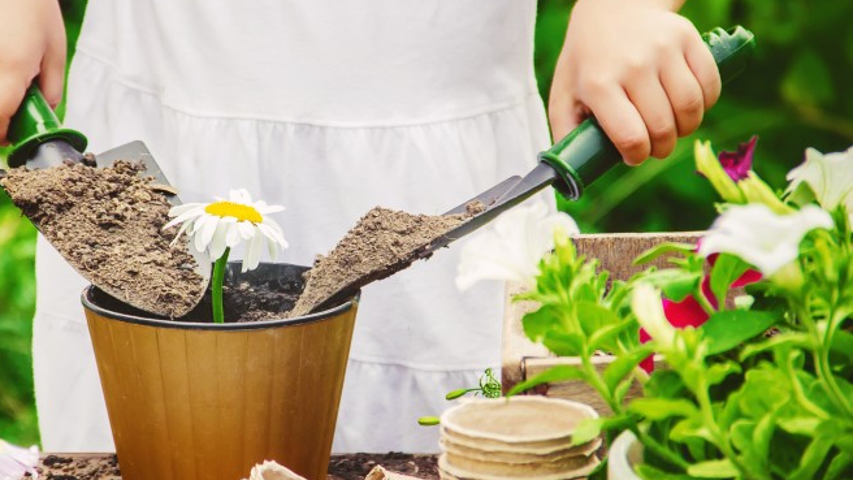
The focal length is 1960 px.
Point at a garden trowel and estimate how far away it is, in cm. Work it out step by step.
Pixel: (548, 171)
Endpoints: (290, 315), (754, 46)
Apparent span = √((754 - 290)² + (315 - 46)²) = 536 px
True span ≈ 27.0 cm
Distance from the camera = focal length × true span / apparent span = 1960 × 27.0 / 536 = 98.7 cm
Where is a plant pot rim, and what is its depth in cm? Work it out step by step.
Pixel: (208, 324)
Endpoints: (86, 308), (356, 303)
Apparent span = √((356 - 86)² + (308 - 303)²) = 270 px
True span ≈ 13.0 cm
Distance from the camera = focal length × true span / apparent span = 1960 × 13.0 / 270 = 94.4 cm
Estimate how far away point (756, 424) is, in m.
0.723
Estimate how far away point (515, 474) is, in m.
0.771
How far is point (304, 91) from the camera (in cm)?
122.2
